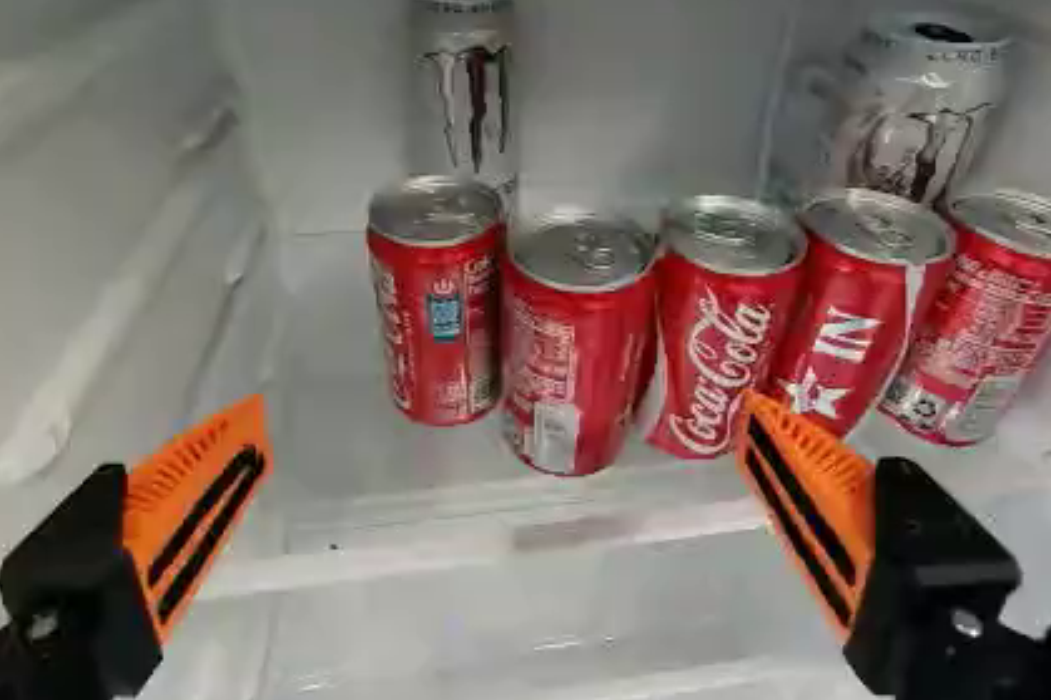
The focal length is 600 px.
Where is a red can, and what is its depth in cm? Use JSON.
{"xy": [1029, 259], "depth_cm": 21.2}
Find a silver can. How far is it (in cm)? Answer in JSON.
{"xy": [460, 121], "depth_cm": 34.4}
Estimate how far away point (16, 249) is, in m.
0.177
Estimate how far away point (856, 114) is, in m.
0.271
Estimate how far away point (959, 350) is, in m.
0.237
